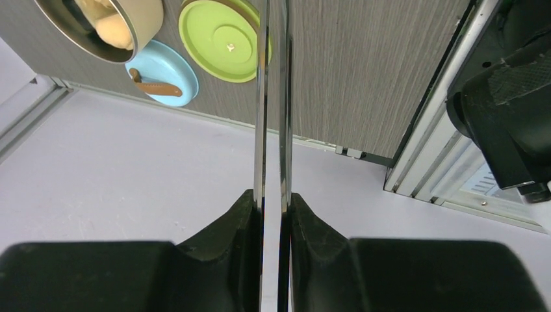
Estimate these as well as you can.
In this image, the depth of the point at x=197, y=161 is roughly 20.7 in.
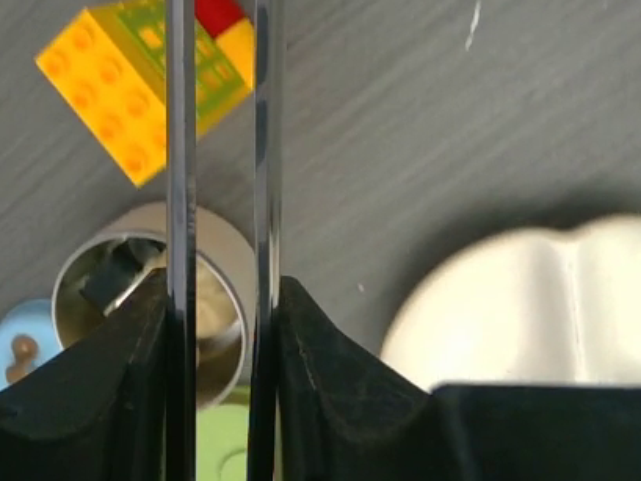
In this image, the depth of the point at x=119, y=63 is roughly 9.6 in.
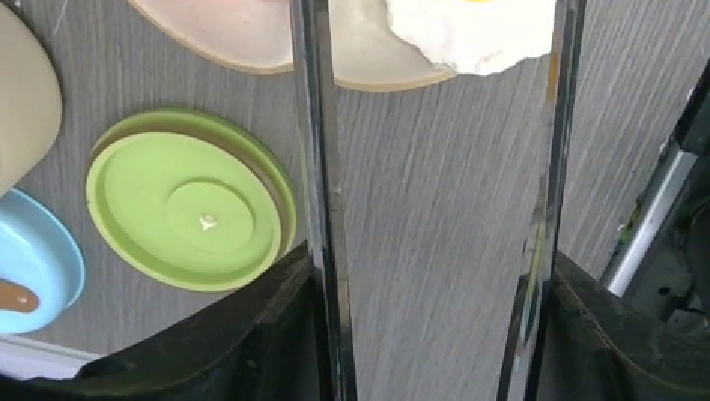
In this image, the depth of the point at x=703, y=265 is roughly 11.2 in.
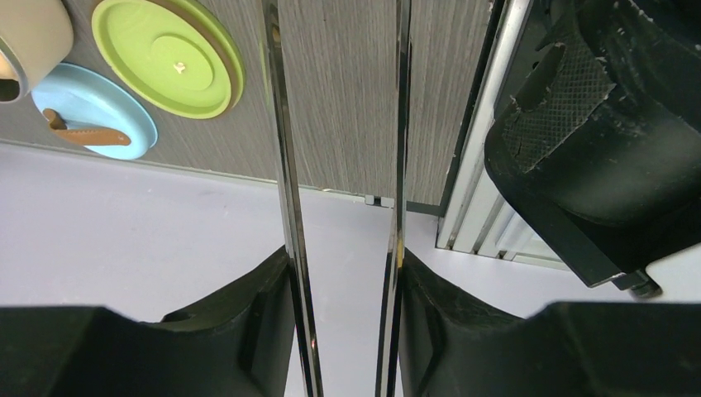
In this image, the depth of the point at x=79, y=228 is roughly 18.8 in.
